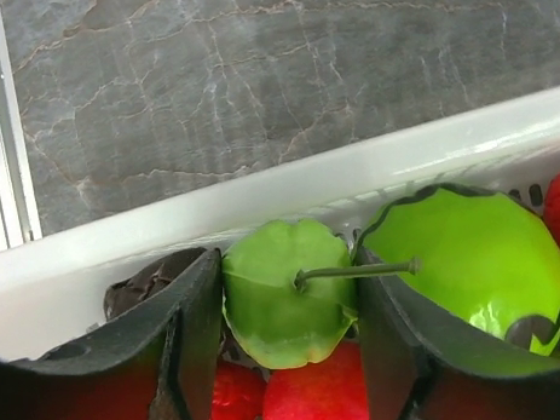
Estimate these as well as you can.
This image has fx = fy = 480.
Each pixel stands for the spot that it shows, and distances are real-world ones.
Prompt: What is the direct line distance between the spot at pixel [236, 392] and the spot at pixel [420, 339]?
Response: 0.162 m

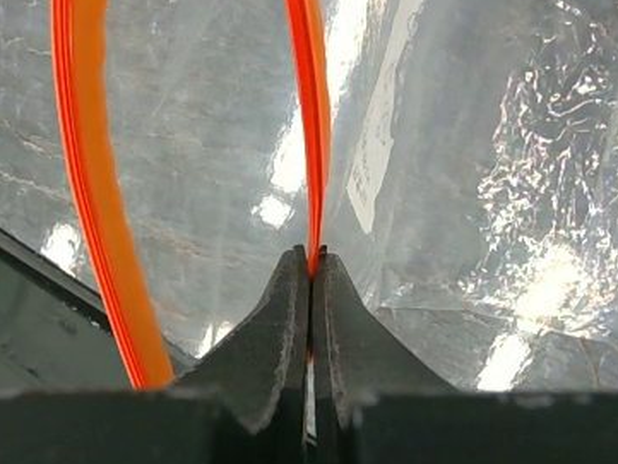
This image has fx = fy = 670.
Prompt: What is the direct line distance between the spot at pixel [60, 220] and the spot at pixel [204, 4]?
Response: 0.163 m

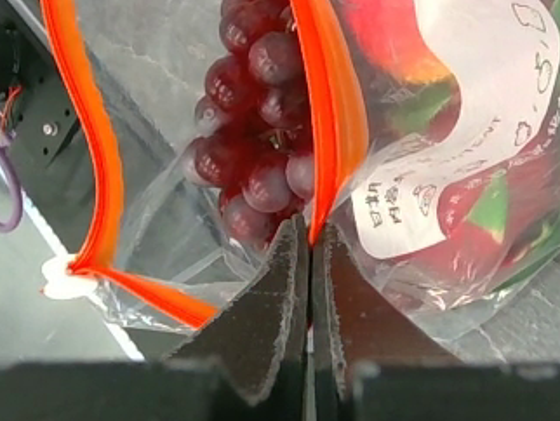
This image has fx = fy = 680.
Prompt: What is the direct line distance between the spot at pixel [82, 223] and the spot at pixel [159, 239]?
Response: 0.081 m

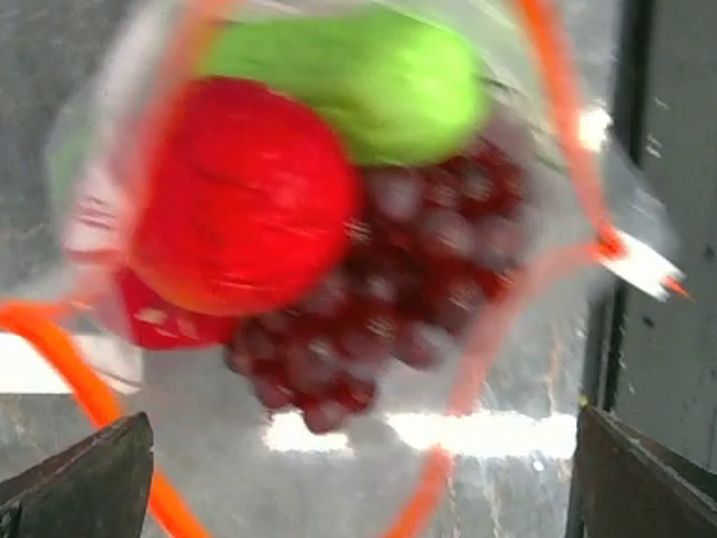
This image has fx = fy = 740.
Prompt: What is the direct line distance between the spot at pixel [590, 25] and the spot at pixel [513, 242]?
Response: 0.203 m

